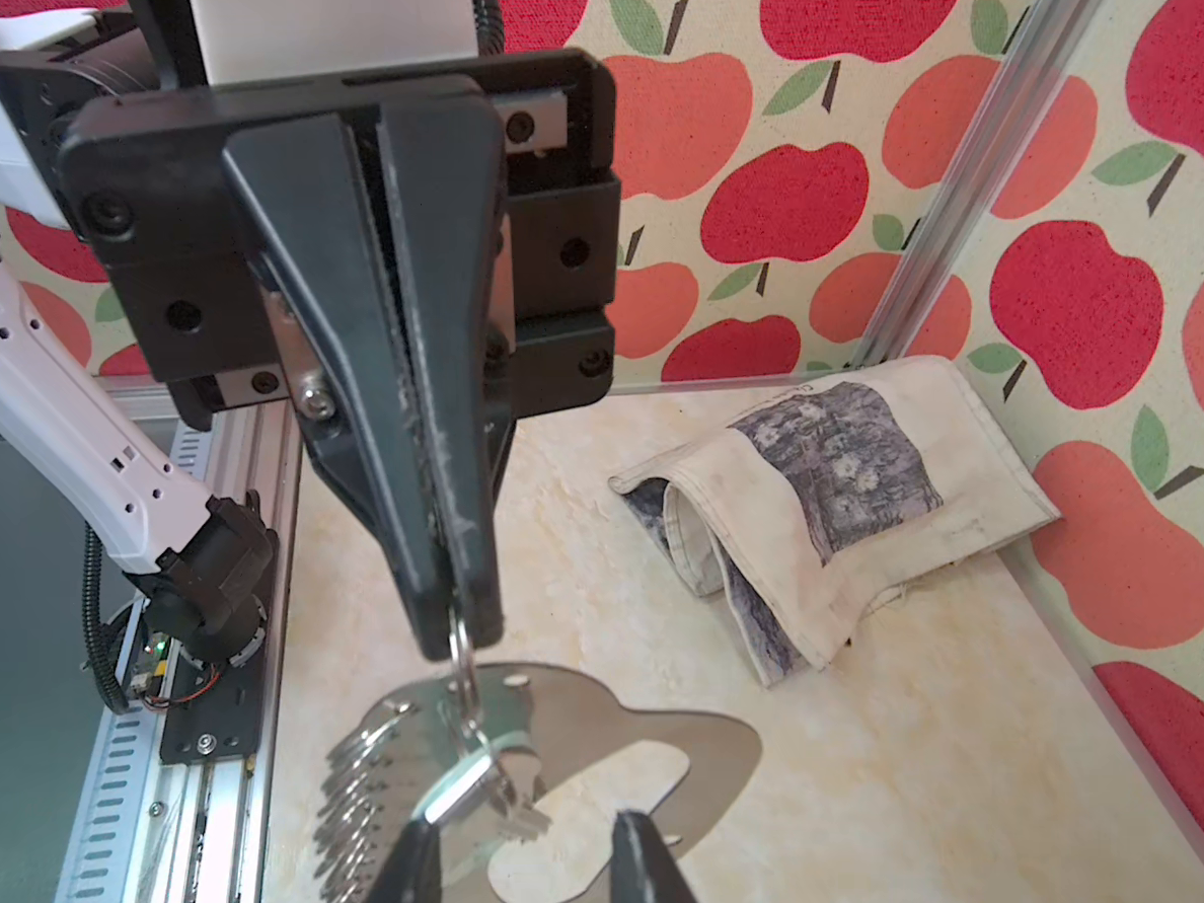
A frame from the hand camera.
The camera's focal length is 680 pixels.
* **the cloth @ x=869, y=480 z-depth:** 647 mm.
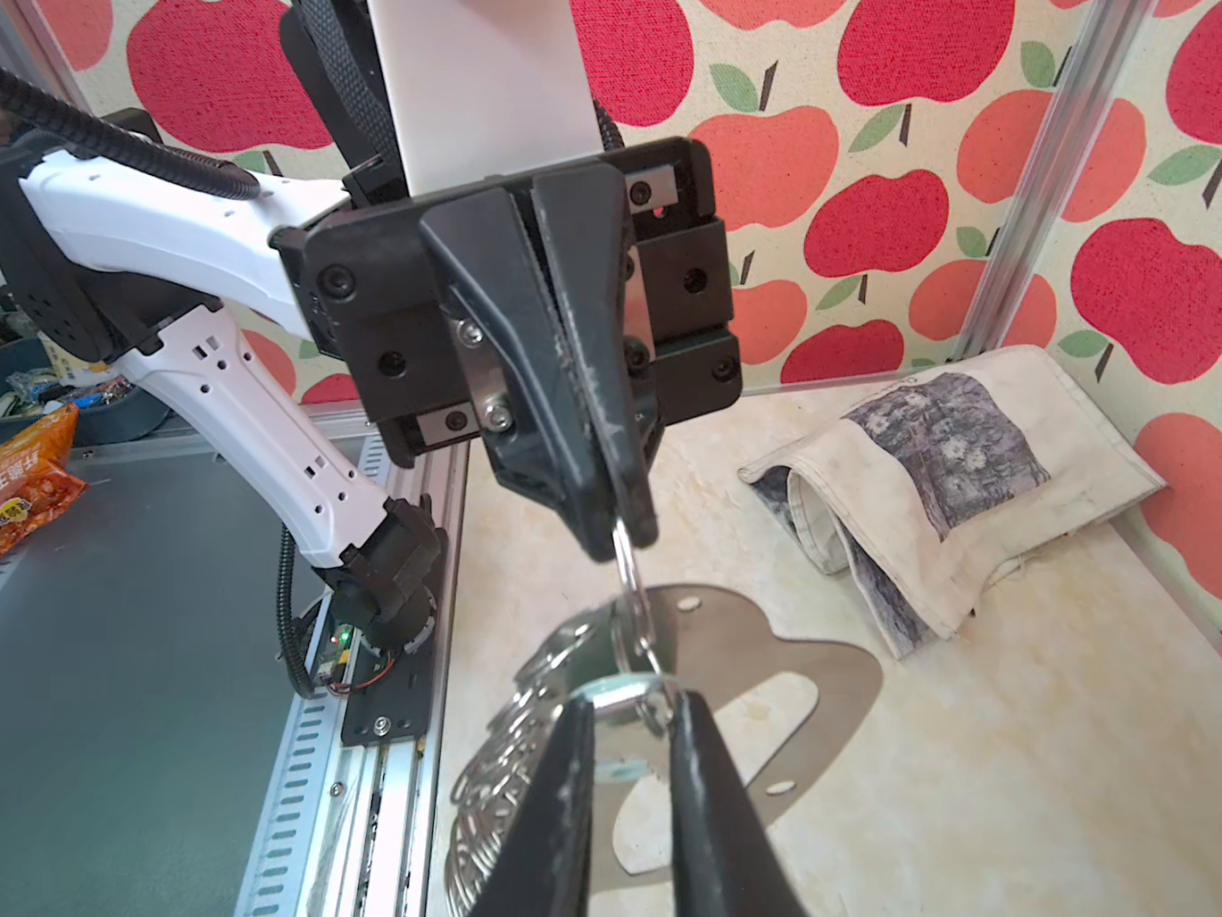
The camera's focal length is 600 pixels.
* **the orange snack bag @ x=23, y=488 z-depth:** 644 mm.
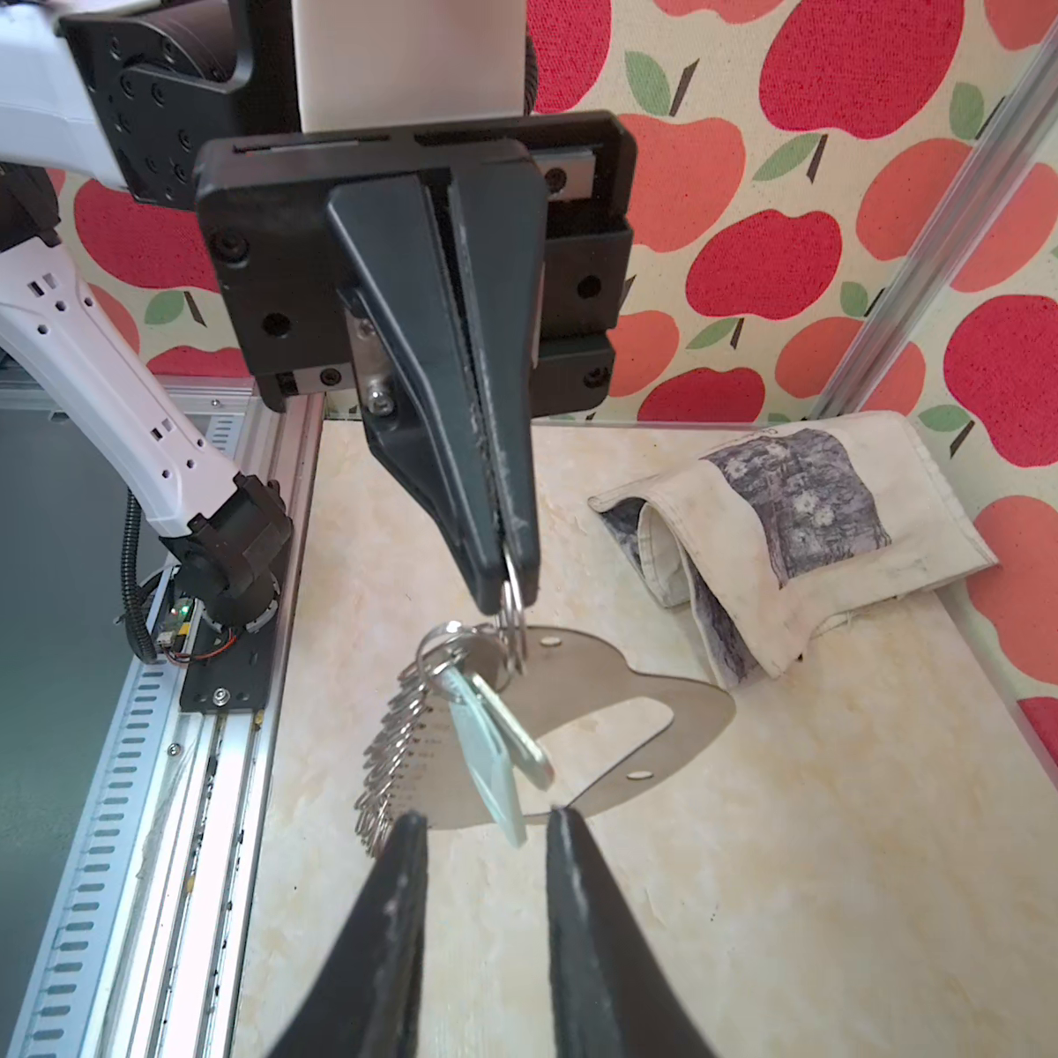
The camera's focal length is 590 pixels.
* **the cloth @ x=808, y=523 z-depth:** 623 mm.
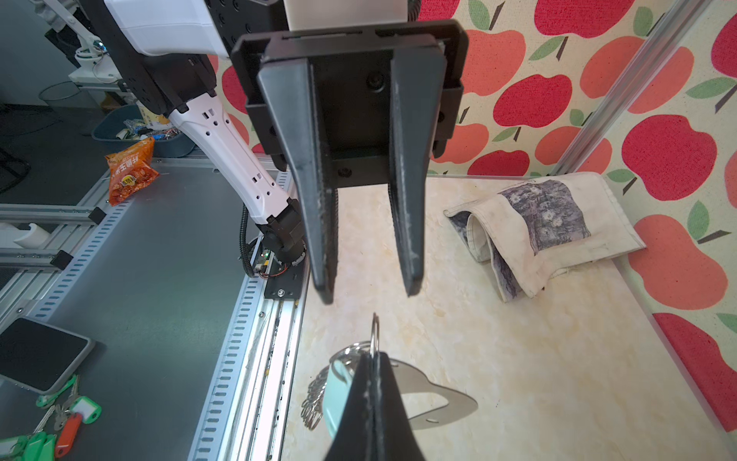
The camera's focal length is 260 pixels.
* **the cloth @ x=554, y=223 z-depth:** 574 mm.
